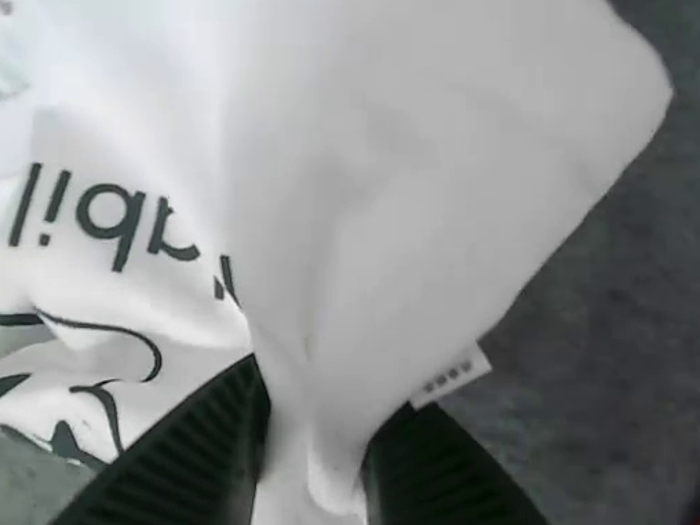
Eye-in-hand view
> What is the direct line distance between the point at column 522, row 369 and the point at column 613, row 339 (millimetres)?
29
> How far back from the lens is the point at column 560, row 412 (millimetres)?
206
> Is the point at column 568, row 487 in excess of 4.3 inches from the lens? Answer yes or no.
yes
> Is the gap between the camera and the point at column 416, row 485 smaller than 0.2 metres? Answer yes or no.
yes
